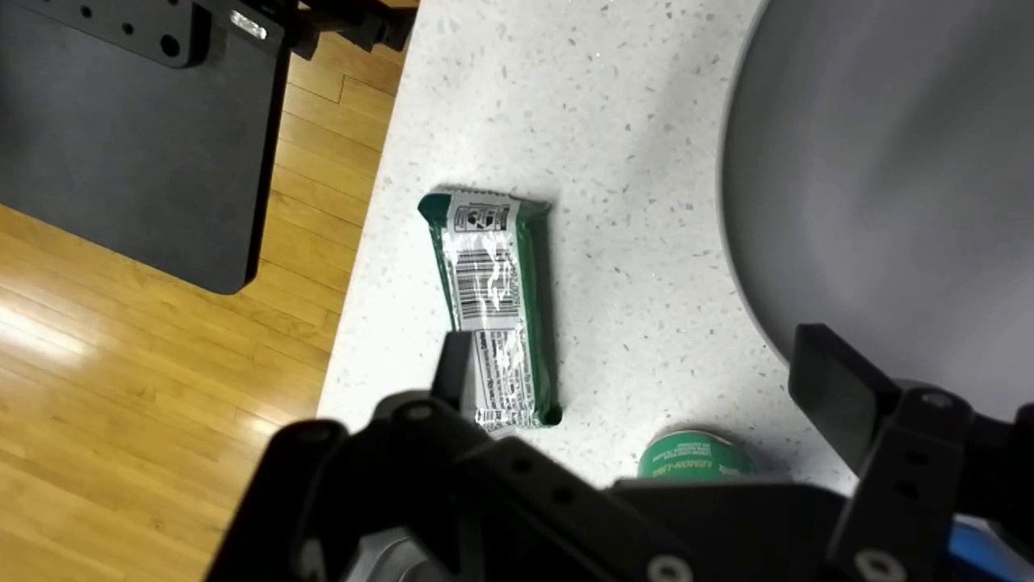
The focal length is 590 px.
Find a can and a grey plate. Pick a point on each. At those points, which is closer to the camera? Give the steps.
Can: at (691, 455), depth ≈ 27.1 cm
Grey plate: at (877, 150), depth ≈ 22.2 cm
Depths: 22.2 < 27.1
Closer: grey plate
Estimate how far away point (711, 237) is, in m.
0.250
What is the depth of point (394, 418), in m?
0.115
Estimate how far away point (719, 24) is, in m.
0.216
